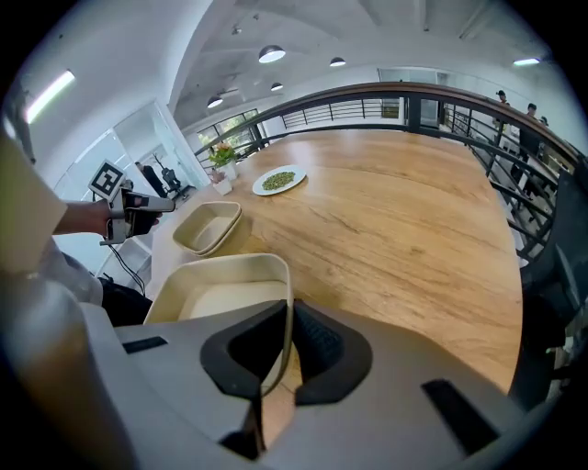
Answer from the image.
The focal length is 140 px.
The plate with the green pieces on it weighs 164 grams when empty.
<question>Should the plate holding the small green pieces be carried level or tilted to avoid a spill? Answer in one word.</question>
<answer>Level</answer>
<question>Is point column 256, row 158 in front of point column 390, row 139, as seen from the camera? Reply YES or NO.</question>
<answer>NO</answer>
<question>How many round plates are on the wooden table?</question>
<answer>One</answer>
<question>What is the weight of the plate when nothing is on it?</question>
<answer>The plate weighs 164 grams when empty.</answer>
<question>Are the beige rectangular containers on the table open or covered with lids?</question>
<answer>Open, without lids</answer>
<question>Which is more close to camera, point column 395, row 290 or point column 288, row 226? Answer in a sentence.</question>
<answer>Pretty sure it's point column 395, row 290.</answer>
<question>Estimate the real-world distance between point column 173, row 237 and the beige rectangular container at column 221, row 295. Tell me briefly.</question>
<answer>Just about 0.201 meters.</answer>
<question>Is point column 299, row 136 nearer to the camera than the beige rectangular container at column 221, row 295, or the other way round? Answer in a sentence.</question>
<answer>Pretty sure it's the beige rectangular container at column 221, row 295.</answer>
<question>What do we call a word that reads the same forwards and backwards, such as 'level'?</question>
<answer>A word that reads the same in both directions is called a palindrome.</answer>
